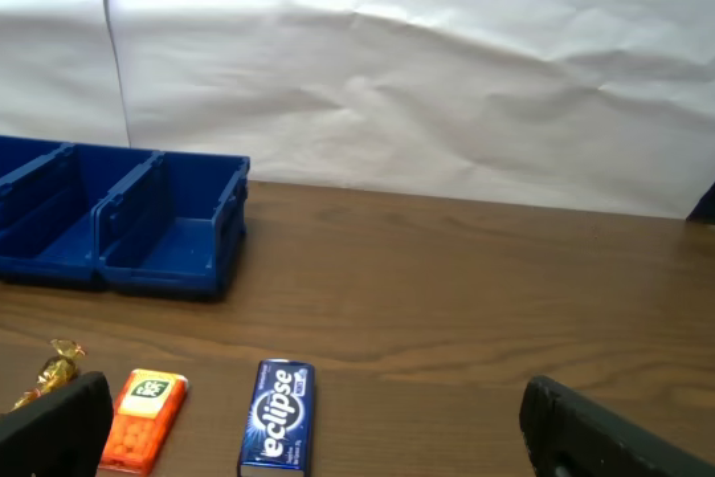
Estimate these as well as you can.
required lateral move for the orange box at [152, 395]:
left
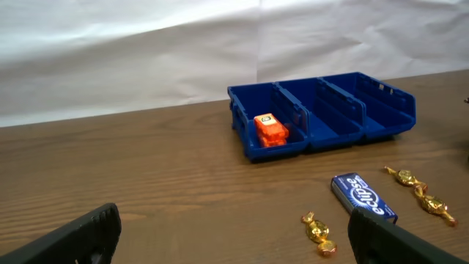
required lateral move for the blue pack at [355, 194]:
right
